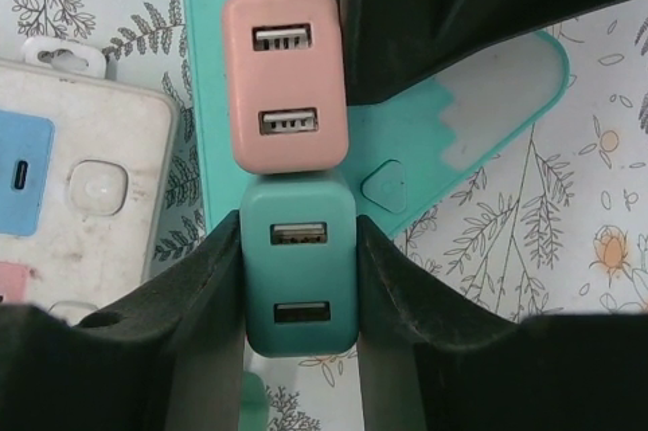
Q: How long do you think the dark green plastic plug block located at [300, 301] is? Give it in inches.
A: About 1.6 inches.
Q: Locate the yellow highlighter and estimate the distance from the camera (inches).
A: Not in this picture.
